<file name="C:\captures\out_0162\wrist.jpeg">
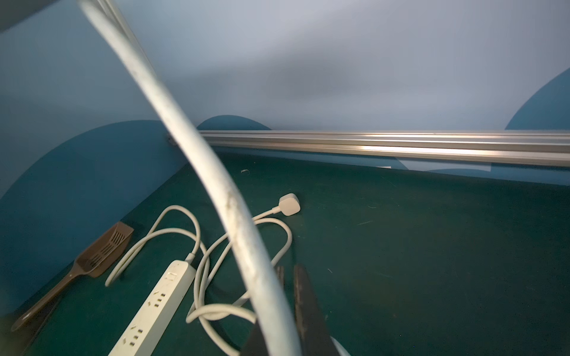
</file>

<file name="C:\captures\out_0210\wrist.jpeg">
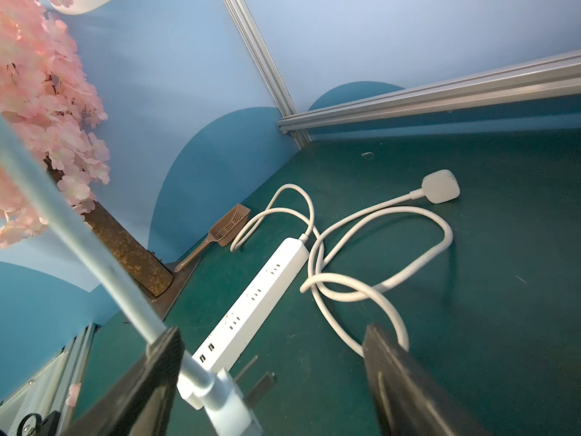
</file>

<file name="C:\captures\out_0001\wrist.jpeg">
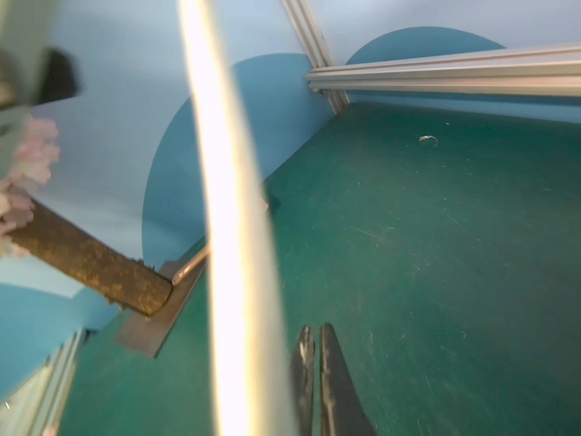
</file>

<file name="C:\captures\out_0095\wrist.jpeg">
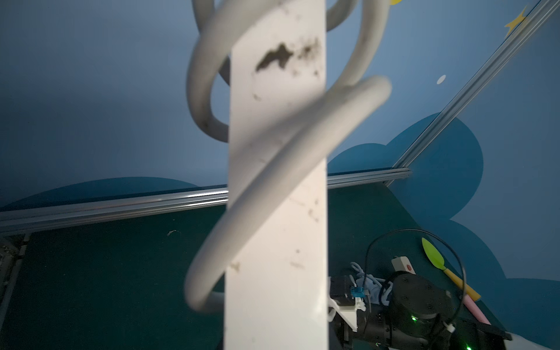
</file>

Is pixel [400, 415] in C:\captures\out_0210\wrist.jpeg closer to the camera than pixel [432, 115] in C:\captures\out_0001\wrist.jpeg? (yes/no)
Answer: yes
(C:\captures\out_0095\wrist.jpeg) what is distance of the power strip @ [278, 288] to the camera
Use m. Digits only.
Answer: 0.054
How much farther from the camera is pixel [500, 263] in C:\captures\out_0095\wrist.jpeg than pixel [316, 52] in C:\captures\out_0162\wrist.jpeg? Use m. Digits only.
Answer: 0.245
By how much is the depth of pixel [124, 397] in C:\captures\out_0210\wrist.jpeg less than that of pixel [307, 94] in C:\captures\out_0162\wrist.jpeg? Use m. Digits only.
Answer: 0.340
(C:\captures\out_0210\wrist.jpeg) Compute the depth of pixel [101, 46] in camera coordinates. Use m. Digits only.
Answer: 0.468
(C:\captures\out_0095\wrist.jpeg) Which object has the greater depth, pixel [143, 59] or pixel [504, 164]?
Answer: pixel [504, 164]
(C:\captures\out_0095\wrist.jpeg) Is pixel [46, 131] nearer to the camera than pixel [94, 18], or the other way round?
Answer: pixel [94, 18]
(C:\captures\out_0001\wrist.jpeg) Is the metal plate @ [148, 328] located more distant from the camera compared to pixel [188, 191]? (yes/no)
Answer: no
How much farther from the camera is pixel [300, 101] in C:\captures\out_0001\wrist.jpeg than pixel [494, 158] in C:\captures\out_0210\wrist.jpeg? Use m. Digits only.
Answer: 0.208
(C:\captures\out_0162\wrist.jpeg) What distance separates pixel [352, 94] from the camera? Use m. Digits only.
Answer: 0.366
